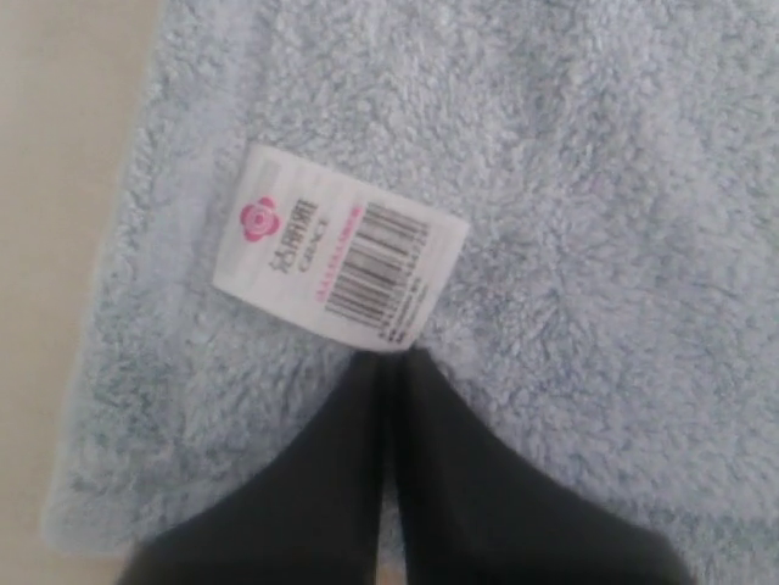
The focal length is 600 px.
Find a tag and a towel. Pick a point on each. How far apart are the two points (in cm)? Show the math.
Tag: at (349, 261), depth ≈ 12.2 cm
Towel: at (599, 134), depth ≈ 12.8 cm
Offset in the image plane ≈ 5.9 cm
Depth offset = 12.8 - 12.2 = 0.6 cm
Distance = sqrt(offset in the image plane^2 + depth offset^2) = sqrt(5.9^2 + 0.6^2) = 5.9 cm
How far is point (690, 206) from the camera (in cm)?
12.8
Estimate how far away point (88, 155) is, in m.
0.124
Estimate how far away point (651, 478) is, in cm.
12.5
